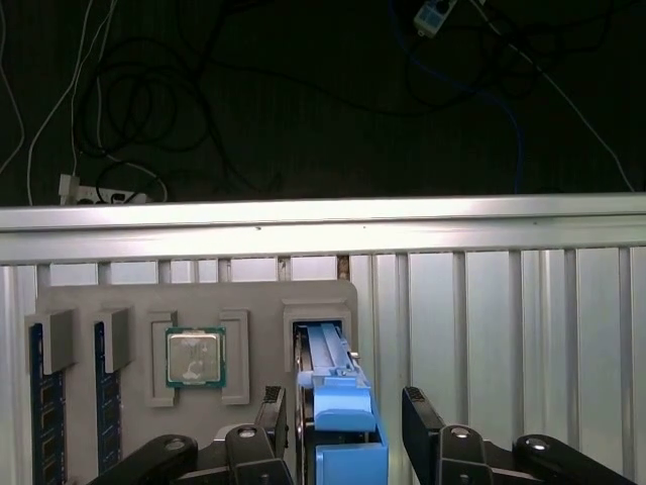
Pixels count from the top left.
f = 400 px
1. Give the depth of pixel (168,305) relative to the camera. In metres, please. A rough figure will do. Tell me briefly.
Estimated at 0.25 m.
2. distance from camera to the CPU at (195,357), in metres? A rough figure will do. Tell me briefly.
About 0.25 m from the camera.
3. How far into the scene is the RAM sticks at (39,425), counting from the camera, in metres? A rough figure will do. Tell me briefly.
Roughly 0.23 m from the viewpoint.
